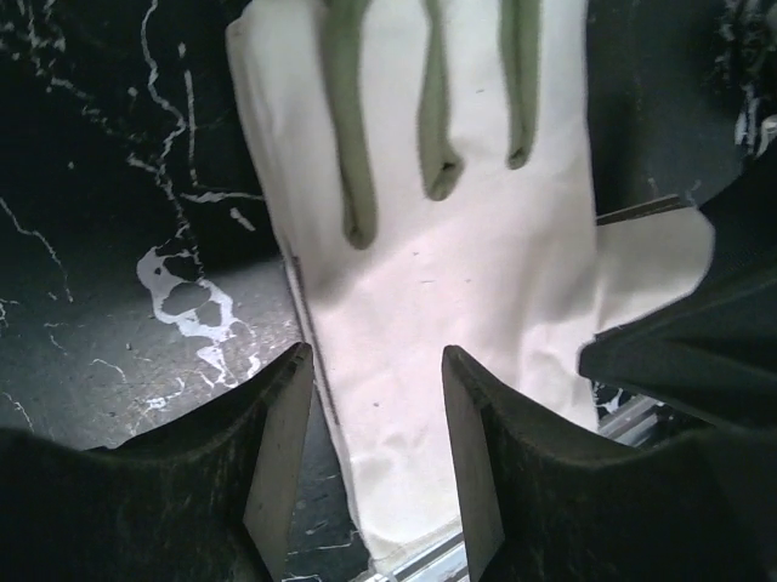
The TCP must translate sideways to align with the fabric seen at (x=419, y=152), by 0.6 inches to the right.
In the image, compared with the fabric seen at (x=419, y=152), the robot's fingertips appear lower.
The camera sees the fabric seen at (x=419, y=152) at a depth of 6.7 inches.
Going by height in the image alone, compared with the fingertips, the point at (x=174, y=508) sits lower.
